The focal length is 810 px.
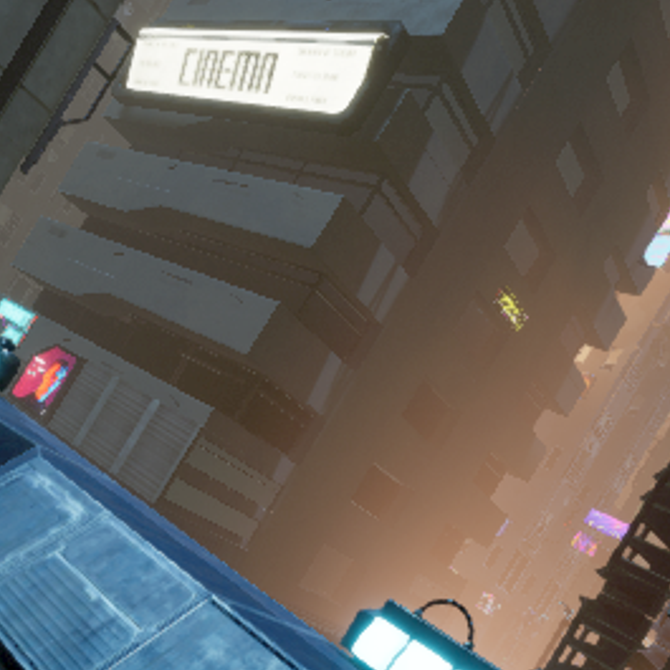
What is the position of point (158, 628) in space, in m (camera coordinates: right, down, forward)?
(-0.85, 1.42, 3.68)

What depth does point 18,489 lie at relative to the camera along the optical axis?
15.5 ft

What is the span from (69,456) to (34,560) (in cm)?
196

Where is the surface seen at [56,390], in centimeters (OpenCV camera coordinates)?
(-806, 162, 2241)

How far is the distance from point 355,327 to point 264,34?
8.54 metres

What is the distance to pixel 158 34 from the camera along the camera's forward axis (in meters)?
26.8

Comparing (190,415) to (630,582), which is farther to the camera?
(190,415)

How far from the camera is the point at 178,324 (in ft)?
69.5

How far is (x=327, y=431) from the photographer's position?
22.5m

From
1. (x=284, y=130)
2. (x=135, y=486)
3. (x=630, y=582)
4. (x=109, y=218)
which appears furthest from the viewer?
(x=109, y=218)

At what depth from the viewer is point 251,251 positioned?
75.3 feet

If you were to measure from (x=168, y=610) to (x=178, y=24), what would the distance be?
2625 centimetres

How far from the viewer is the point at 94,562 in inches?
161

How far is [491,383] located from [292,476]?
9.14 m

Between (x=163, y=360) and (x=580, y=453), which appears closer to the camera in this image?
(x=163, y=360)

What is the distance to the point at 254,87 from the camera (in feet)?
77.5

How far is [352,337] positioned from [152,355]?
5.74 meters

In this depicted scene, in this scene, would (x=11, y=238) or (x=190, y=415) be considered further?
(x=11, y=238)

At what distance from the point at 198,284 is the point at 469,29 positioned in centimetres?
912

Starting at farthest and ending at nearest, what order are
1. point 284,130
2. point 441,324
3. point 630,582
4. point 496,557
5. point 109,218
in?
point 496,557 > point 109,218 > point 441,324 > point 284,130 > point 630,582

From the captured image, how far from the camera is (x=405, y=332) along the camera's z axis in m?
23.8

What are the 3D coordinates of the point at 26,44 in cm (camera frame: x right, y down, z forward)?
(-552, -509, 1440)

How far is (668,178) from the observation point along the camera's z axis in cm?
3284
